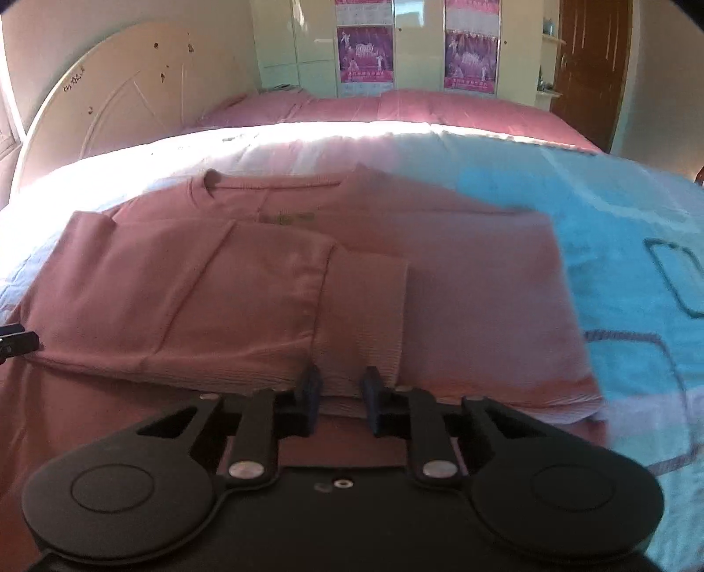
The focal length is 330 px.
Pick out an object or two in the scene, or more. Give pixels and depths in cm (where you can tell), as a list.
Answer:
- brown door [589, 65]
- sleeve [365, 308]
- shirt [462, 282]: 20.9 cm

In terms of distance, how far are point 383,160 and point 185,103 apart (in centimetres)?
138.1

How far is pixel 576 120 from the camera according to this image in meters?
2.067

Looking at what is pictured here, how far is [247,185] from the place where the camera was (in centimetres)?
31.8

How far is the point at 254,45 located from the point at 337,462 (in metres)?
2.493

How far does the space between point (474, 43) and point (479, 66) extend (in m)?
0.179

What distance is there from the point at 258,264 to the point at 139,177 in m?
0.323

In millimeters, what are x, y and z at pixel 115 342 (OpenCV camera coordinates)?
(-161, 28, 189)

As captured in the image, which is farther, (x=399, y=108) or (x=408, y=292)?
(x=399, y=108)

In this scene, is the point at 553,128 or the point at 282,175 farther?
the point at 553,128

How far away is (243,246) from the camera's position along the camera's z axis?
0.247 metres

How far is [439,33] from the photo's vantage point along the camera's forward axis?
5.189 feet

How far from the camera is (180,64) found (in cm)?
105.7

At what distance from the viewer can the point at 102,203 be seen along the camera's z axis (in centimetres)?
34.5

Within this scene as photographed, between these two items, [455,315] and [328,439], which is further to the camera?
[455,315]

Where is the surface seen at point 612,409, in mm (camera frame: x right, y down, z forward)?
(156, 62, 137)

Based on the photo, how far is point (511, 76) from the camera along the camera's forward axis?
1720 millimetres

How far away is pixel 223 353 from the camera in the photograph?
17.8 cm
